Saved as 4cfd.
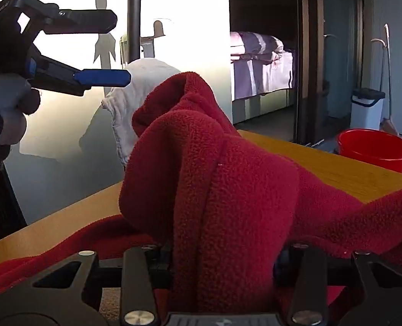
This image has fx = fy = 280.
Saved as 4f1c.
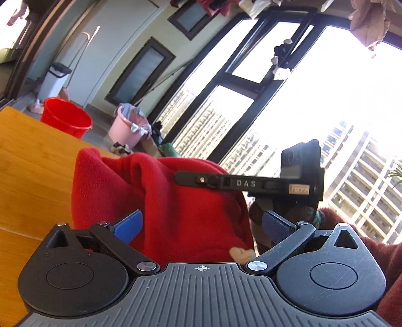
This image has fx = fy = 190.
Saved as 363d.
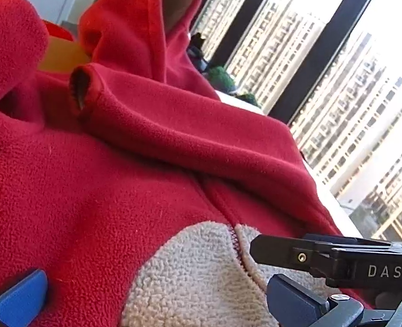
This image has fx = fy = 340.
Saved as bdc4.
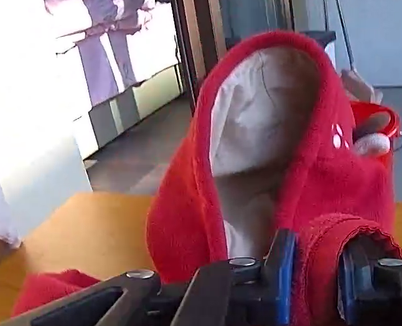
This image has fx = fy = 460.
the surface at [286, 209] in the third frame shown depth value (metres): 0.28
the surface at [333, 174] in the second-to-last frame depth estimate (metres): 1.32
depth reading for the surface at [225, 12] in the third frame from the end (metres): 1.76
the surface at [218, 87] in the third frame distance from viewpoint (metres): 1.85
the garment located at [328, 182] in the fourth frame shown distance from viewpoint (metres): 0.35
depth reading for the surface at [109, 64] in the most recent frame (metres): 2.07
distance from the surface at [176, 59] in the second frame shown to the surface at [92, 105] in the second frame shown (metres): 1.26
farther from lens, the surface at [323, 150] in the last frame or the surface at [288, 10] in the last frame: surface at [288, 10] in the last frame
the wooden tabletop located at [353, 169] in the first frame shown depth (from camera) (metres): 0.43
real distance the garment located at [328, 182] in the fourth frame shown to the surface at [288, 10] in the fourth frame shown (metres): 2.22
